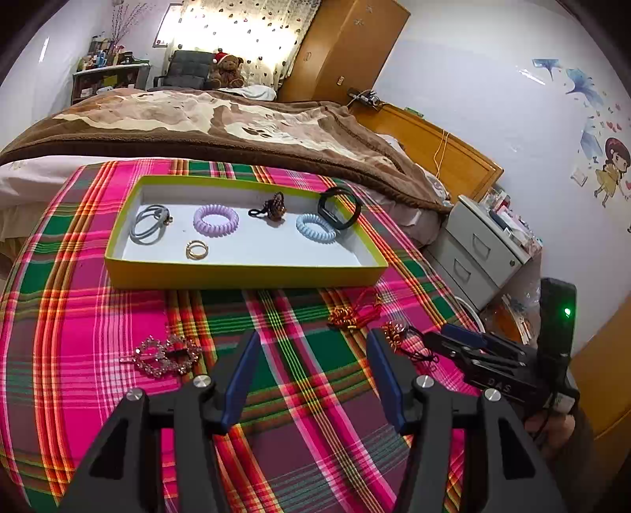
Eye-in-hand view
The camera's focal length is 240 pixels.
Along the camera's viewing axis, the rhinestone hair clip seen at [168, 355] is 13.6 centimeters out.
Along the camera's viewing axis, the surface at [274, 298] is 21.5 centimeters out.
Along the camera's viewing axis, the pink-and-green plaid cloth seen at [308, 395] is 16.1 centimeters out.
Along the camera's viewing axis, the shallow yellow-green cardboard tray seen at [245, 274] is 19.2 centimeters out.
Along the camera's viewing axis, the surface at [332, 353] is 19.6 centimeters out.
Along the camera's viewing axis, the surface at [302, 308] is 21.8 centimeters out.
